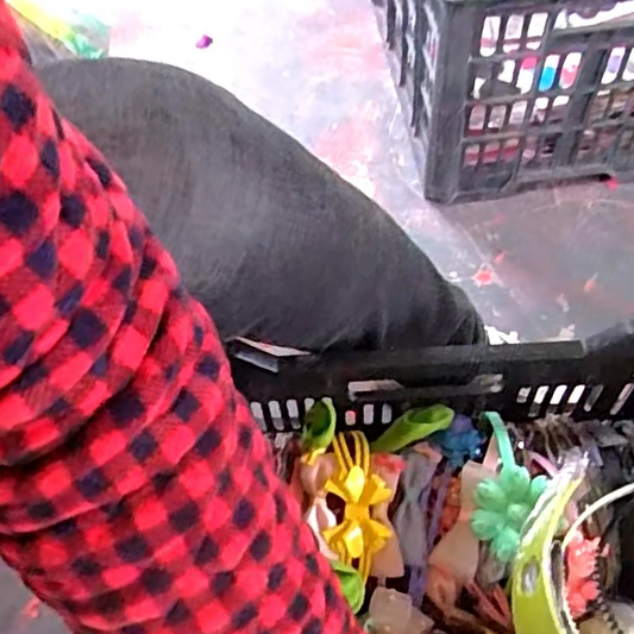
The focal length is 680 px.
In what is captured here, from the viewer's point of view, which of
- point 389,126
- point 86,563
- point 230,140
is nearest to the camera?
point 86,563

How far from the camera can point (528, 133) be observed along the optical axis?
31.00 inches

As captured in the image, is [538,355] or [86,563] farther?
[538,355]

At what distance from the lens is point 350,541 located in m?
0.44

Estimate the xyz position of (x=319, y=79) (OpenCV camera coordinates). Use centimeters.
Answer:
(0.4, -34.4, 99.2)

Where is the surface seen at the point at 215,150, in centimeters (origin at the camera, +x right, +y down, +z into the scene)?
(-4.6, -7.5, 31.1)

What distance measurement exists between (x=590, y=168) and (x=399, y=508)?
53.9cm

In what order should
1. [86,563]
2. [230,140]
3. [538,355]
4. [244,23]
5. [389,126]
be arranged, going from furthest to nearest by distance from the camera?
[244,23]
[389,126]
[538,355]
[230,140]
[86,563]

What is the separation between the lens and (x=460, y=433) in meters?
0.51

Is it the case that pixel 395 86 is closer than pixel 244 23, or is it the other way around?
pixel 395 86

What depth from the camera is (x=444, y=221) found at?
82.7cm

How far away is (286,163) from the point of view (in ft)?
1.19

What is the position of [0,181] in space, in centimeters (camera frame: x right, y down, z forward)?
(-8.4, -3.6, 18.3)

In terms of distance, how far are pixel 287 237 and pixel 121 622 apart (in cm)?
20.0

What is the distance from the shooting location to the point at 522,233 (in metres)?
0.81

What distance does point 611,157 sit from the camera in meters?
0.82

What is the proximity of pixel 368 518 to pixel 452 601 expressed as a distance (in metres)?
0.09

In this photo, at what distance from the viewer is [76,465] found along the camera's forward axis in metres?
0.23

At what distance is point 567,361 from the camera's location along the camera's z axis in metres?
0.46

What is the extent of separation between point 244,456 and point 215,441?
1.8 centimetres

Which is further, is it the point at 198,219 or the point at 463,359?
the point at 463,359

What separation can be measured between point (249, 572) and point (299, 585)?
2.9 centimetres

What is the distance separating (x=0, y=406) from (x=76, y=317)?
0.04m
